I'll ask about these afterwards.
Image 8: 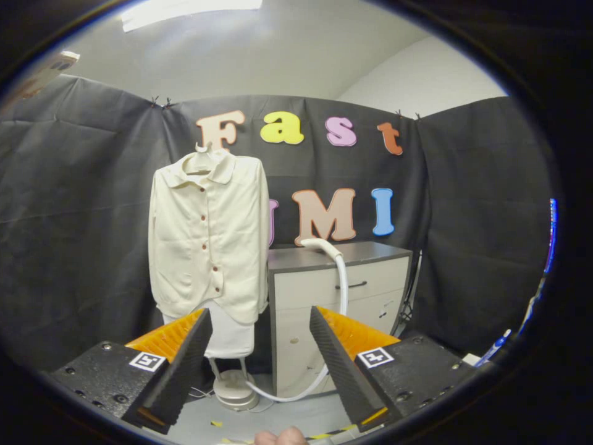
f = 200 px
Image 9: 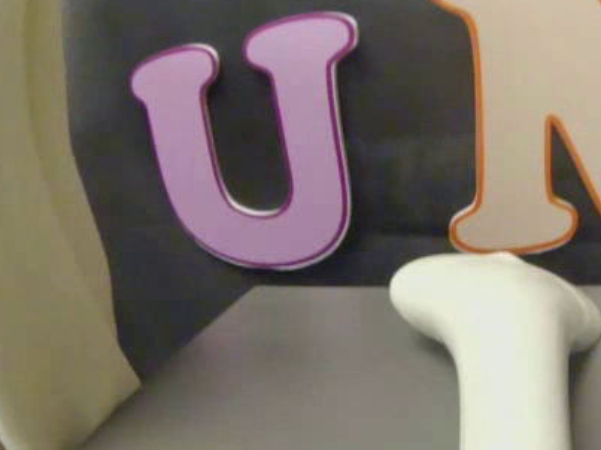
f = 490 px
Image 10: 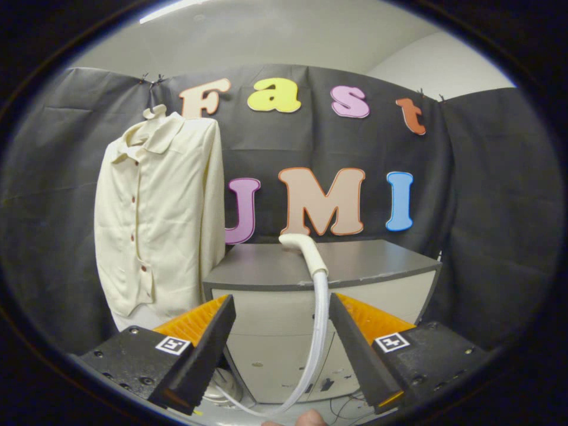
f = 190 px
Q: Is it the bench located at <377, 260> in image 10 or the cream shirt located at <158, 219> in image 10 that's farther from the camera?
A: bench
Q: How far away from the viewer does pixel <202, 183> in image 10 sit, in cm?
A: 38.7
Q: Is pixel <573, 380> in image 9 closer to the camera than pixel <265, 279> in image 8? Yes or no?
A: yes
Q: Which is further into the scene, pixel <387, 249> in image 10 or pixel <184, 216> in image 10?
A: pixel <387, 249> in image 10
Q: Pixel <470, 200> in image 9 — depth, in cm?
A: 44.8
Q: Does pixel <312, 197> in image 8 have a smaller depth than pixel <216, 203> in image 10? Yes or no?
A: no
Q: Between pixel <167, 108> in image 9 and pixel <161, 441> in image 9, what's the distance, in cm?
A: 44.0
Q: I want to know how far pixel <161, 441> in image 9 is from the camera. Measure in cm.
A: 22.0
